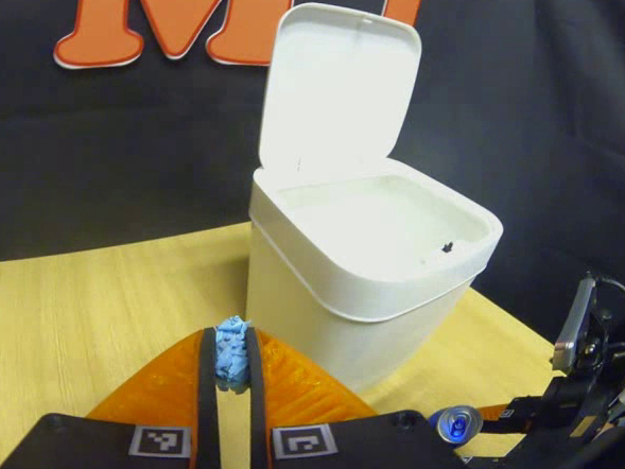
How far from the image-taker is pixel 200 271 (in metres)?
0.579

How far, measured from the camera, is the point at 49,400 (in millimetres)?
293

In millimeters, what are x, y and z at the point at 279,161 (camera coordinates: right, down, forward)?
(-33, -84, 341)

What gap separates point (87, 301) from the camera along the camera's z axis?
0.452 metres

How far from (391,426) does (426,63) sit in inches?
30.13

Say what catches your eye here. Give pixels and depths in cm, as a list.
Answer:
- small crumpled blue paper wad (232, 352): 12.9 cm
- white plastic desktop garbage bin (365, 297): 22.6 cm
- pale wood-grain tabletop (47, 329): 37.9 cm

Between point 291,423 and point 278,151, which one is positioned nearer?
point 291,423

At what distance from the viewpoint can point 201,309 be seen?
0.510 meters

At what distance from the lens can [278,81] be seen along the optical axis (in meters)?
0.275

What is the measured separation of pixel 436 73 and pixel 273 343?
770mm

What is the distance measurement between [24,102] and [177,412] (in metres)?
0.454

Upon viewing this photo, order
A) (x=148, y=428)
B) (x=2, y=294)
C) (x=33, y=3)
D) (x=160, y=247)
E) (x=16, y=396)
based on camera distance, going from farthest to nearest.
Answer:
(x=160, y=247) > (x=2, y=294) > (x=16, y=396) > (x=33, y=3) > (x=148, y=428)

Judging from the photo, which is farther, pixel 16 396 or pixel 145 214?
pixel 145 214

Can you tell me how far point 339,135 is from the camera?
1.174 feet

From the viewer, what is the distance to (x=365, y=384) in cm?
40.2

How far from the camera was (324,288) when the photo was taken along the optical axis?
0.795ft

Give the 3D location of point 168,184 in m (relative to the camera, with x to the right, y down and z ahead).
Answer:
(-0.236, -0.092, 0.514)

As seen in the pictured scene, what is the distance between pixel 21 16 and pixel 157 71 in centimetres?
21.2
